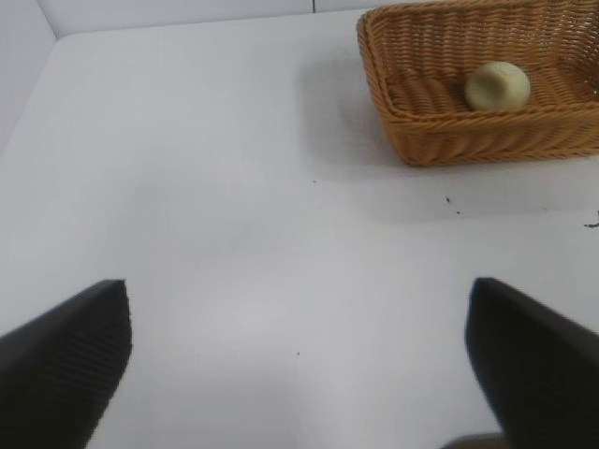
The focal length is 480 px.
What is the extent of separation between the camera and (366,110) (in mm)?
497

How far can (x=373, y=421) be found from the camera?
1.033 ft

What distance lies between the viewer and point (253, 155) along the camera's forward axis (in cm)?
46.1

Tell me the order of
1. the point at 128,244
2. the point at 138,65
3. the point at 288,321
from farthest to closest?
1. the point at 138,65
2. the point at 128,244
3. the point at 288,321

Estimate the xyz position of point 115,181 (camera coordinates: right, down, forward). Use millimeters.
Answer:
(-174, -29, 445)

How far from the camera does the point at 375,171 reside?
0.44 metres

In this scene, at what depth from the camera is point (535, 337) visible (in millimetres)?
93

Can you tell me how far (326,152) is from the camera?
0.46m

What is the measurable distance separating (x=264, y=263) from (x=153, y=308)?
0.09 meters

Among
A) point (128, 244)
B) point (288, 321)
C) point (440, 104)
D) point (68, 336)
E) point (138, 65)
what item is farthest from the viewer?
point (138, 65)

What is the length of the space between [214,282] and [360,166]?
171mm

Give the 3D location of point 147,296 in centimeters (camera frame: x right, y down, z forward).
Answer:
(-12.1, 6.4, 37.1)

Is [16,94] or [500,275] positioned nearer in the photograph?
[500,275]

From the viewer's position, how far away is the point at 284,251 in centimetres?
39.2

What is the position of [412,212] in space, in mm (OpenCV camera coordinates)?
(91, 1, 413)

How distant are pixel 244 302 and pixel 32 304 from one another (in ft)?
0.53

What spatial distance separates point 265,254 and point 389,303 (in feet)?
0.34

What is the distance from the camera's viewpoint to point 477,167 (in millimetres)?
441

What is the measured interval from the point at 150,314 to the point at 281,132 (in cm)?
21.7

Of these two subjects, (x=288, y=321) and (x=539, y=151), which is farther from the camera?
(x=539, y=151)

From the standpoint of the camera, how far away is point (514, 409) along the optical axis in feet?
0.34

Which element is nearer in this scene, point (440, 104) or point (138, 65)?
point (440, 104)

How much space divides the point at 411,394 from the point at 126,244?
24.9 cm
